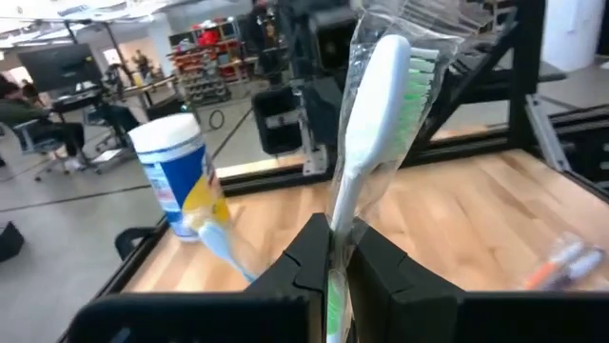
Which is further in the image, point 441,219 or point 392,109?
point 441,219

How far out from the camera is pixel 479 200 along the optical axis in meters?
0.499

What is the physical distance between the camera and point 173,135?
1.523 feet

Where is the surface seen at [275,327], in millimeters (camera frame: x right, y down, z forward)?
(-4, 18, 36)

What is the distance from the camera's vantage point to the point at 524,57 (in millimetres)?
549

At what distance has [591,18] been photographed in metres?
2.973

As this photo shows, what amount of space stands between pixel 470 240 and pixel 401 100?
1.357ft

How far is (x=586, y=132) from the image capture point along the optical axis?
23.94 inches

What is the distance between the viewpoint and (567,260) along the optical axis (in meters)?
0.359

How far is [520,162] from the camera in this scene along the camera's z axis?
59.0 centimetres

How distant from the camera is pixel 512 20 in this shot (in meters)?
0.522

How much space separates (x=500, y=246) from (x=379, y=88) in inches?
16.34

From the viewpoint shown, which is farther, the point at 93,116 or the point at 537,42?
the point at 93,116

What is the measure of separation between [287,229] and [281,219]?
0.121ft

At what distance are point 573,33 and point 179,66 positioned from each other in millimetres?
4623

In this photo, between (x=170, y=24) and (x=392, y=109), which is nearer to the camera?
(x=392, y=109)

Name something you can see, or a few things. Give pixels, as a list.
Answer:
- wrapped toothbrush [366,143]

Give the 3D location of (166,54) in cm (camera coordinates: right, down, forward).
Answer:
(-195.8, -167.1, 427.3)
